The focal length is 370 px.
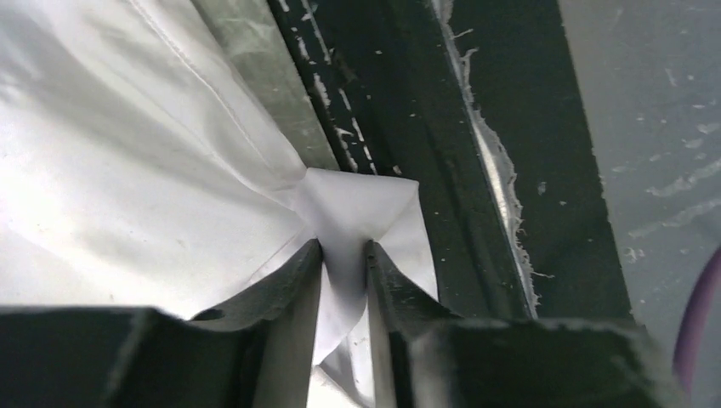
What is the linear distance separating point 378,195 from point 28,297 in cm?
16.3

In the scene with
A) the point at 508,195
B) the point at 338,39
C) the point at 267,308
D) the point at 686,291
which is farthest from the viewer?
the point at 686,291

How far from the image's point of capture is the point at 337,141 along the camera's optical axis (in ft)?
0.559

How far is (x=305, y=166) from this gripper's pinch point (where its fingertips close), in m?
0.046

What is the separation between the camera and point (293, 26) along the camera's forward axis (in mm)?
156

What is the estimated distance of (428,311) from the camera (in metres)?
0.079

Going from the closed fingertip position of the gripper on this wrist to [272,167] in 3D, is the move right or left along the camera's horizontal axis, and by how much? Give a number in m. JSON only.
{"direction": "left", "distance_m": 0.034}

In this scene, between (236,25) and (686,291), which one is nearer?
(236,25)

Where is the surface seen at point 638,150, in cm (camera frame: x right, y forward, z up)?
(14.5, 18.8, 2.9)

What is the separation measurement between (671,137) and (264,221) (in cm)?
21.1

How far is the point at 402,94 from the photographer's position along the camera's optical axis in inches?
6.62

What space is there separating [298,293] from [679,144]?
0.215 m

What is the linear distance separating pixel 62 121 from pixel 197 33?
0.196 feet

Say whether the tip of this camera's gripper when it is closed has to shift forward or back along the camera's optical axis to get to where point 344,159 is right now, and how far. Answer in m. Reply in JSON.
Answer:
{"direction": "forward", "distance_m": 0.024}

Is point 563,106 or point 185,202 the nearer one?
point 185,202

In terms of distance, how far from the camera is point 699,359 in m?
0.229

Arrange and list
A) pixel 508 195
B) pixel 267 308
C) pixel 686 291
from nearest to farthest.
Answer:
pixel 267 308 < pixel 508 195 < pixel 686 291

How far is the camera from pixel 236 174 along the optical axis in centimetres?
15.8

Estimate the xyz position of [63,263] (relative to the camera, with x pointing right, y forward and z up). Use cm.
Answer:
(-12.2, 15.0, -2.4)

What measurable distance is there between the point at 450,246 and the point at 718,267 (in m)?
0.167

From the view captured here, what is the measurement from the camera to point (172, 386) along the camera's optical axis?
0.132ft

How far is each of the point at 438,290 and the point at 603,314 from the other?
0.102m

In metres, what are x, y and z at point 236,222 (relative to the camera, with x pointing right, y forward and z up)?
(-0.054, 0.160, -0.007)

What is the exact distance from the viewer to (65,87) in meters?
0.132

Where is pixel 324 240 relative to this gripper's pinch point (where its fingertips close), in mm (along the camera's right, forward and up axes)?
(-9, 5, 3)

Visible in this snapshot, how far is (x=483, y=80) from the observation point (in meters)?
0.168

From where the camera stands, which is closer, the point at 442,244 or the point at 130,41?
the point at 130,41
